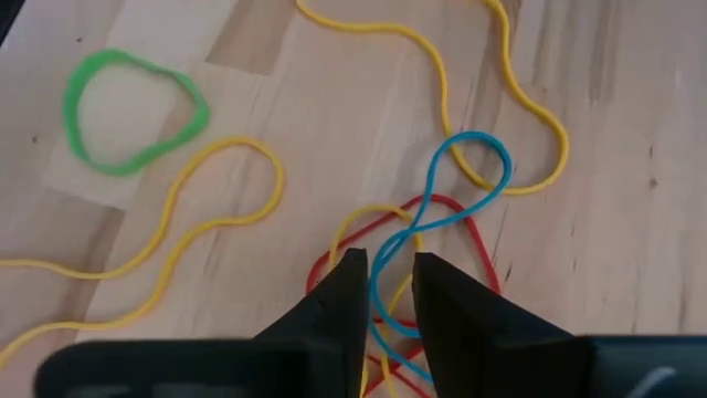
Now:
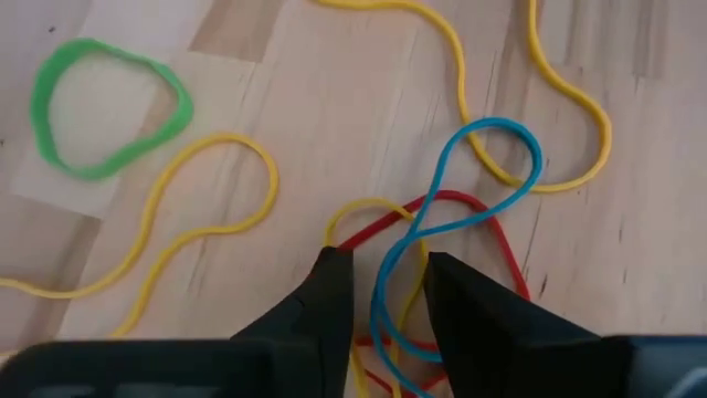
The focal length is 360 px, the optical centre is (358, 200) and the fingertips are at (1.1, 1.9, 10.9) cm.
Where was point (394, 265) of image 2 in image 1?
[386, 256]
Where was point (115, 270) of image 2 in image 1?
[138, 255]
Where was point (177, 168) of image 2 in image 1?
[194, 167]
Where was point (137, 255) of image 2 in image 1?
[158, 243]
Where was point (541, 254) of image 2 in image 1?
[507, 246]
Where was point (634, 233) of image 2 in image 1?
[584, 231]
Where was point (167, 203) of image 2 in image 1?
[185, 198]
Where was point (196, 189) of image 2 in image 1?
[211, 186]
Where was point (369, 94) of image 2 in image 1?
[365, 108]
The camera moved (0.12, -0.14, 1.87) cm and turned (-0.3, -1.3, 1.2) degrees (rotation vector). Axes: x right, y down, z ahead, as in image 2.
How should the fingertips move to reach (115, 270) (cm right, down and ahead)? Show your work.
Match in image 1: (138, 255)
Lens distortion: small
With the camera's turn undone = (138, 255) rotated by (0.3, 1.3, -1.2) degrees = (150, 257)
Shift in x = 150 − 115 = 35 px
Pixels from centre = 150 − 358 = -208 px
Depth = (focal length × move right − pixels from centre × move ahead) / shift = (360 × 0.12 − (-208) × 1.87) / 35 = (43.2 − (-388.96)) / 35 = 432.16 / 35 = 12.3 cm
Right of the camera = (x − centre x) × depth / focal length = (115 − 358) × 12.3 / 360 = -8.3 cm
Down from the camera = (y − centre y) × depth / focal length = (270 − 200) × 12.3 / 360 = 2.4 cm
Offset = (right, down, depth) − fingertips = (-8.3, 2.4, 12.3) − (1.1, 1.9, 10.9) = (-9.4, 0.5, 1.4) cm
Would the fingertips close on that exact spot? no
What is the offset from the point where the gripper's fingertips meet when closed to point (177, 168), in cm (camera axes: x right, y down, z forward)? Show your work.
Match in image 1: (194, 167)
Lens distortion: small
With the camera's turn undone = (194, 167) rotated by (0.3, 1.3, -1.2) degrees = (203, 169)
Shift in x = 203 − 177 = 26 px
Pixels from centre = 203 − 358 = -155 px
Depth = (focal length × move right − pixels from centre × move ahead) / shift = (360 × 0.12 − (-155) × 1.87) / 26 = (43.2 − (-289.85)) / 26 = 333.05 / 26 = 12.8 cm
Right of the camera = (x − centre x) × depth / focal length = (177 − 358) × 12.8 / 360 = -6.4 cm
Down from the camera = (y − centre y) × depth / focal length = (168 − 200) × 12.8 / 360 = -1.1 cm
Offset = (right, down, depth) − fingertips = (-6.4, -1.1, 12.8) − (1.1, 1.9, 10.9) = (-7.5, -3.0, 1.9) cm
Would the fingertips close on that exact spot? no
